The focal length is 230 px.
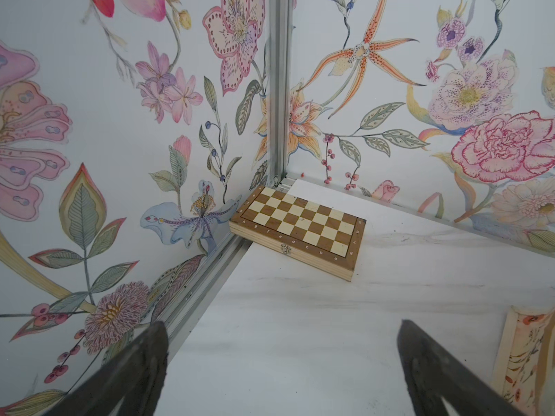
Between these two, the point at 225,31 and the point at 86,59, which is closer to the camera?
the point at 86,59

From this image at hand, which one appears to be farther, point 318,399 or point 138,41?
point 318,399

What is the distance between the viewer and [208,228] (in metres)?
0.46

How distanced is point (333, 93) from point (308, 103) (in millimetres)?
59

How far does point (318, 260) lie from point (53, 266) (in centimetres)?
33.3

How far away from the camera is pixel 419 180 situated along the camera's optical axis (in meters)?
0.50

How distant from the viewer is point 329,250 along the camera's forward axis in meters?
0.40

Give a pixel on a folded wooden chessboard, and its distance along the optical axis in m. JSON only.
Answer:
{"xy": [300, 227], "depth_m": 0.438}

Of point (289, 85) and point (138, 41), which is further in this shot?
point (289, 85)

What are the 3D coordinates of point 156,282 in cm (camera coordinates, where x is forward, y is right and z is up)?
(37.4, -18.9, -10.9)

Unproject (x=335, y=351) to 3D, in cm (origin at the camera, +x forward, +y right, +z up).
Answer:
(32.1, 7.9, -18.2)

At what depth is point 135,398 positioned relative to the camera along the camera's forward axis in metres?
0.08

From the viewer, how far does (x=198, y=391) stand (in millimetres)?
290

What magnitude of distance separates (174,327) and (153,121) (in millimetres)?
275

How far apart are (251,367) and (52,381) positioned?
222mm

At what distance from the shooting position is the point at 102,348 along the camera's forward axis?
0.32 m

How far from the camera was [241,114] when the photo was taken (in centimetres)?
43.8

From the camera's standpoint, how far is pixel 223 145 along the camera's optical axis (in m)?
0.42
